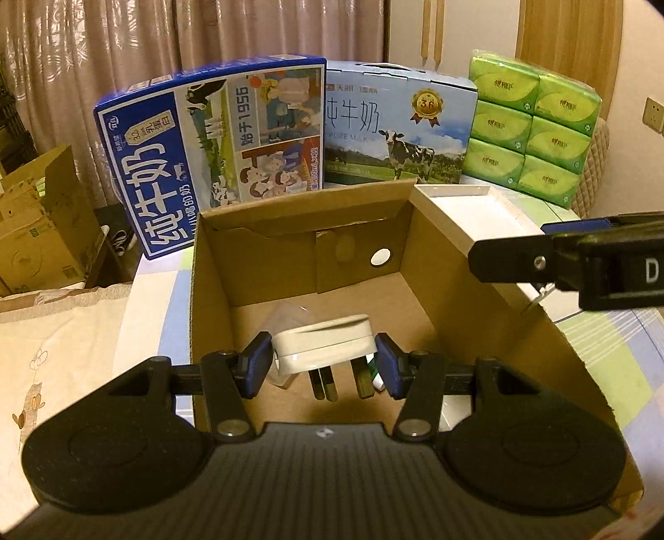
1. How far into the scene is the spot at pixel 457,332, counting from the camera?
It's 27.2 cm away.
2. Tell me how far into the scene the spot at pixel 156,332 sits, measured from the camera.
It's 30.6 cm away.
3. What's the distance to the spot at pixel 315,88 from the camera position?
I'd estimate 34.5 cm.
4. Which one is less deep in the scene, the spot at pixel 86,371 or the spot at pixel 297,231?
I'd say the spot at pixel 297,231.
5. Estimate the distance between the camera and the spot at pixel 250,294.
The depth is 32.5 cm.
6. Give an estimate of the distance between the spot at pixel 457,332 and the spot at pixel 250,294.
Approximately 21.4 cm.
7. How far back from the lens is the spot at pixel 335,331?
Looks like 13.3 cm.
